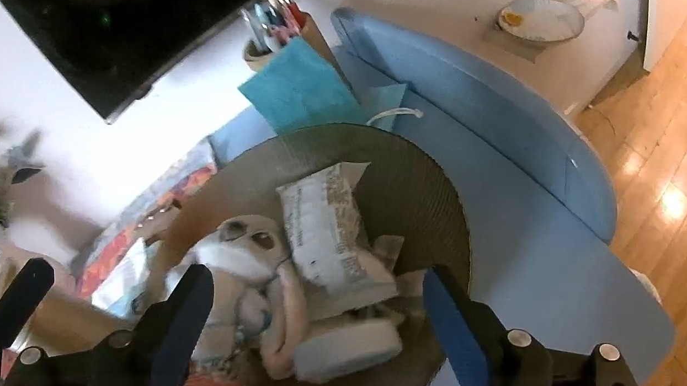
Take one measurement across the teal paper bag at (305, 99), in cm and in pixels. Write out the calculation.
Real size ≈ 10.0 cm
Edge pixels: (272, 129), (337, 73)
Apparent size = sqrt((337 - 272)^2 + (129 - 73)^2) = 86 px
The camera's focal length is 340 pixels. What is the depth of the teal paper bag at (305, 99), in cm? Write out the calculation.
Distance from the camera = focal length * real size / apparent size = 340 * 10.0 / 86 = 39.5 cm
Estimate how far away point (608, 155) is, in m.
0.889
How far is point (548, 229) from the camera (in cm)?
23.5
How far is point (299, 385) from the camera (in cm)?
23.3
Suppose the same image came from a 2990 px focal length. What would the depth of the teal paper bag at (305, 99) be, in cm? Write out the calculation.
Distance from the camera = focal length * real size / apparent size = 2990 * 10.0 / 86 = 347.7 cm
